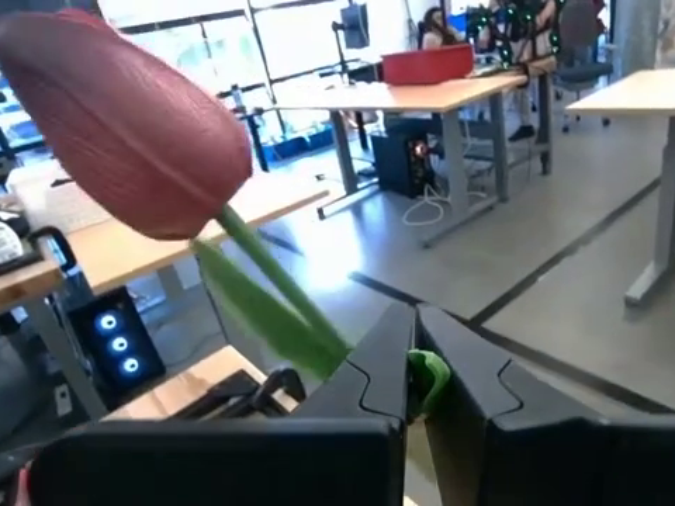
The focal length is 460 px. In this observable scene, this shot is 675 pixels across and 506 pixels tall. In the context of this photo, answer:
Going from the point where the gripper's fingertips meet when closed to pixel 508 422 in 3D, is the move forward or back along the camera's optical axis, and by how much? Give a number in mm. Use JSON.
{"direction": "back", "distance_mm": 51}

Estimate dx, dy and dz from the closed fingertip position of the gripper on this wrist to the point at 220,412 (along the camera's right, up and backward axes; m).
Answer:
(-0.181, -0.203, -0.543)

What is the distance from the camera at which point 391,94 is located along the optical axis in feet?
9.628

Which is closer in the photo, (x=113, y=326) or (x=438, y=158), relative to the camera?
(x=113, y=326)

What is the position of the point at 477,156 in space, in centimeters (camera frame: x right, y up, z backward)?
(102.9, 70.7, -327.2)

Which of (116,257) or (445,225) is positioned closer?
(116,257)

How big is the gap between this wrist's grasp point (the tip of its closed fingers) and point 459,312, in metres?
2.135

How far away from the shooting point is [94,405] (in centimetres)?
154.4

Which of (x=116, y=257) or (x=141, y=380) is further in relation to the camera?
(x=141, y=380)

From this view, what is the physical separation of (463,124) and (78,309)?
257.8cm

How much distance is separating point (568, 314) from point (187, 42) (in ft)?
13.741

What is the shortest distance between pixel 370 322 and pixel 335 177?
2.247 metres

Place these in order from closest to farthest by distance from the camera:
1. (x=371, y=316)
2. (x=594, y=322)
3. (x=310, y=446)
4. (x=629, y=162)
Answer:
(x=310, y=446), (x=594, y=322), (x=371, y=316), (x=629, y=162)

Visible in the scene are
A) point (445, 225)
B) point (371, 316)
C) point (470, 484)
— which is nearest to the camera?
point (470, 484)

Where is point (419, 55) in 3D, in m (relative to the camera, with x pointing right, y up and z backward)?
(0.540, 1.290, -2.931)

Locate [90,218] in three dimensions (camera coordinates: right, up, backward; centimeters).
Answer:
(-88.8, 12.6, -173.0)

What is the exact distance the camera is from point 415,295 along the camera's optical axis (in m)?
2.361

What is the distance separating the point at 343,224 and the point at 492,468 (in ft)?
11.158

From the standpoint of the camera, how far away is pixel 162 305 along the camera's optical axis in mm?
2762

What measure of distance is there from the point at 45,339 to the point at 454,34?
3261 millimetres

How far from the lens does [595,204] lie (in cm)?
281.2

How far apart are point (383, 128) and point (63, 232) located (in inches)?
100.98

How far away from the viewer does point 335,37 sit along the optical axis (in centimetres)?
428.6

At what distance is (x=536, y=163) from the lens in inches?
143.70

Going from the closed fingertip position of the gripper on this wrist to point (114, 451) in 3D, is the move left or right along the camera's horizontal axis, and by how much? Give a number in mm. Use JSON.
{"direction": "left", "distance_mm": 37}

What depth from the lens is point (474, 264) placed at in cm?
249.8

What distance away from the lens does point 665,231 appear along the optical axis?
1.908 m
